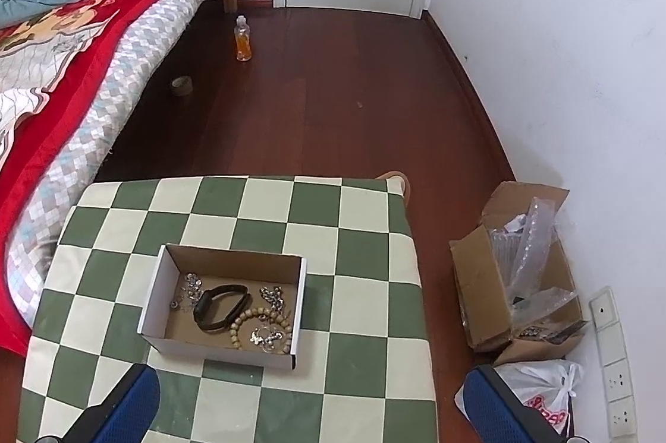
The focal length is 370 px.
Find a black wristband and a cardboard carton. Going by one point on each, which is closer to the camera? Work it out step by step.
Black wristband: at (212, 294), depth ≈ 43.6 cm
Cardboard carton: at (486, 316), depth ≈ 76.2 cm
Comparison: 43.6 < 76.2
Closer to the camera: black wristband
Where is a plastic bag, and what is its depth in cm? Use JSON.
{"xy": [539, 222], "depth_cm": 79.7}
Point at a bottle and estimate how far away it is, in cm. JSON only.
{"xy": [242, 34], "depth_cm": 135.3}
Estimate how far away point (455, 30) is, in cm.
143.3
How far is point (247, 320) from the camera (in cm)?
44.3
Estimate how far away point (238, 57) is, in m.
1.464
